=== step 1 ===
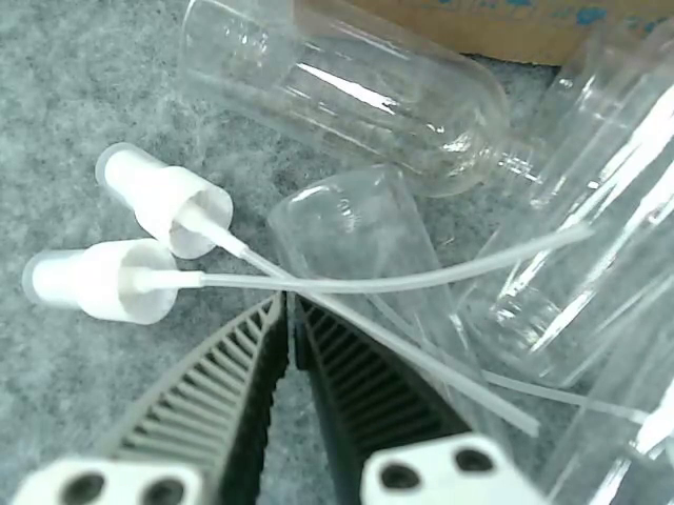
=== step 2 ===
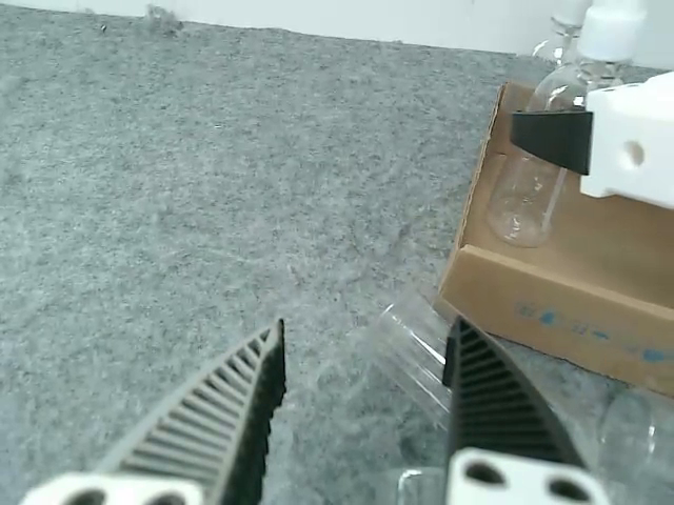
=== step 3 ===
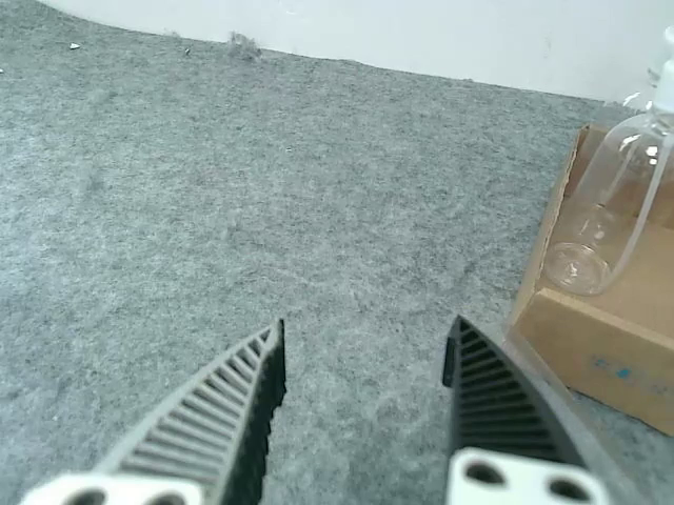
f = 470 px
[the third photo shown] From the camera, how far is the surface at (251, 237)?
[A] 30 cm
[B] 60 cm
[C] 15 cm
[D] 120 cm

[A] 30 cm

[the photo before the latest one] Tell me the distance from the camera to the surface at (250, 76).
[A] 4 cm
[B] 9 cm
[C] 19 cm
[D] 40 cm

[D] 40 cm

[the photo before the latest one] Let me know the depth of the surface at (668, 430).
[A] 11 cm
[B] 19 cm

[B] 19 cm

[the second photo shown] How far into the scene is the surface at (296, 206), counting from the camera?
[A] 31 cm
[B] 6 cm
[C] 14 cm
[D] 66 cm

[A] 31 cm

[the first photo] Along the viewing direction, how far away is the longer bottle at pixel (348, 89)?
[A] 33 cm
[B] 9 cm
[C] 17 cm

[C] 17 cm

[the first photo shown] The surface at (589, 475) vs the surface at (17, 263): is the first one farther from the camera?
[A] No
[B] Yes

[A] No

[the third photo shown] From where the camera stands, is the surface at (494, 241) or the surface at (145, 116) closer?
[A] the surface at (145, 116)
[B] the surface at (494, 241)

[B] the surface at (494, 241)

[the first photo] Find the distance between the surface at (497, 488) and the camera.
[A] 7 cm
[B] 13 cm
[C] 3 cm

[A] 7 cm

